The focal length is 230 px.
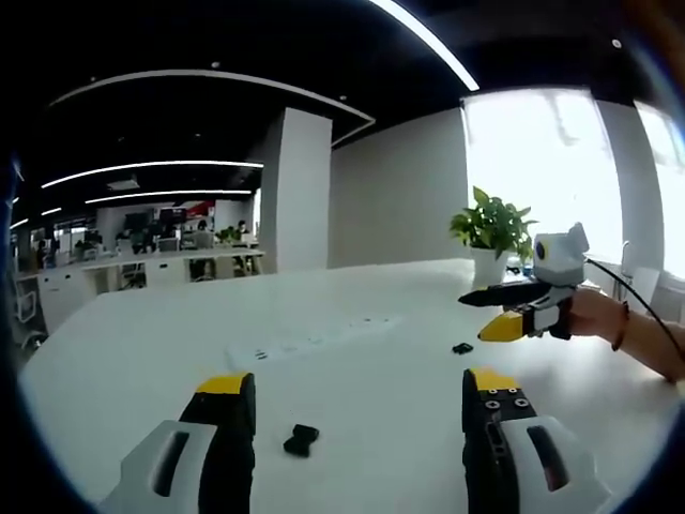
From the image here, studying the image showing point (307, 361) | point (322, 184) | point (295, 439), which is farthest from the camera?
point (322, 184)

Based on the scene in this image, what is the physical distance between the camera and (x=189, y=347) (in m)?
0.24

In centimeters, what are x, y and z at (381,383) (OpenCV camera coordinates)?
(3.1, 12.1, 21.8)

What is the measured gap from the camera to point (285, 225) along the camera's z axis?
8.454ft

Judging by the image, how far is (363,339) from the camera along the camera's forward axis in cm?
32.4

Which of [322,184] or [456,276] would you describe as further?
[322,184]

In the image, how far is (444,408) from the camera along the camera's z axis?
0.17m

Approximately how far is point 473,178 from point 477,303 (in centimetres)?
231.9

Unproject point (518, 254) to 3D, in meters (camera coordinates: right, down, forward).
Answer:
(0.643, -0.058, 0.709)

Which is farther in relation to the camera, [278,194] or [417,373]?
[278,194]

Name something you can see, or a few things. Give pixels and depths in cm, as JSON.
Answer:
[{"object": "broad white table", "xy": [353, 368], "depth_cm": 24.7}, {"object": "white pot", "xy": [489, 267], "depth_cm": 73.3}]

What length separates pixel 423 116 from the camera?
7.542 ft

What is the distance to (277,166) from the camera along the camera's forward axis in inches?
96.50

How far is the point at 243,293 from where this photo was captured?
1.767 feet

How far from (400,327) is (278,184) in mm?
2531

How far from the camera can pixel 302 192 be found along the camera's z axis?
8.696 ft

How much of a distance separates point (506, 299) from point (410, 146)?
2788 mm

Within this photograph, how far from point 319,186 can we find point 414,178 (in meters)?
1.21
